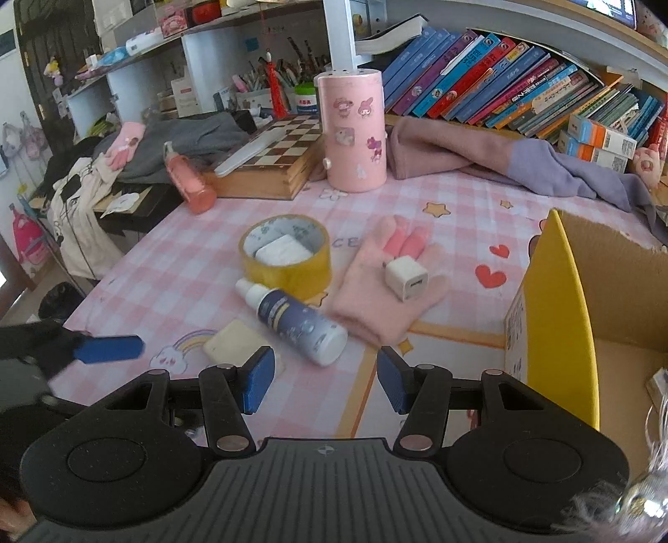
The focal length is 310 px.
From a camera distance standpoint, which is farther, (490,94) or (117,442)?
(490,94)

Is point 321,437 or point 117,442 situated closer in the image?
point 117,442

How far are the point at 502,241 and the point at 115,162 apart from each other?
0.752 m

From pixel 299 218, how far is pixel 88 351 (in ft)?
0.745

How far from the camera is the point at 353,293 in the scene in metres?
0.257

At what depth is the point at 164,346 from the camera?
10.27 inches

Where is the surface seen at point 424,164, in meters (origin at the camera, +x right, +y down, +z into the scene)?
(0.148, -0.167, 0.419)

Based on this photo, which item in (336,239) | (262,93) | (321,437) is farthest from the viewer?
(262,93)

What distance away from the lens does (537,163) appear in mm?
359

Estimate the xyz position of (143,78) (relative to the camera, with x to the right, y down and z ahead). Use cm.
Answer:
(-62.4, -69.1, 77.9)

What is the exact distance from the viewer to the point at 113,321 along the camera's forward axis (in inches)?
11.38

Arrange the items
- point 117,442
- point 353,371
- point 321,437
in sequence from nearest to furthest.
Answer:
1. point 117,442
2. point 321,437
3. point 353,371

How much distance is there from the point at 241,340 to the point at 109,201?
1.634 ft

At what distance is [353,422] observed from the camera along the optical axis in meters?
0.199

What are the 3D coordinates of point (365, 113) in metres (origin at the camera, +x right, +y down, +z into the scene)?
(0.049, -0.197, 0.334)

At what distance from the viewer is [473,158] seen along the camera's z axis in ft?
1.305

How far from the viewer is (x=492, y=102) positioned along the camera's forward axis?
442 mm

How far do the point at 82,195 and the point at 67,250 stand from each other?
165 millimetres

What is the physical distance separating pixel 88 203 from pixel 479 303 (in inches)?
27.99

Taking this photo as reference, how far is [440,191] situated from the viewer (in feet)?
1.304

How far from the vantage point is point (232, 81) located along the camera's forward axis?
0.711 metres

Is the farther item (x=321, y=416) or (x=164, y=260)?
(x=164, y=260)

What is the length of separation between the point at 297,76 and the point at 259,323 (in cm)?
65.4
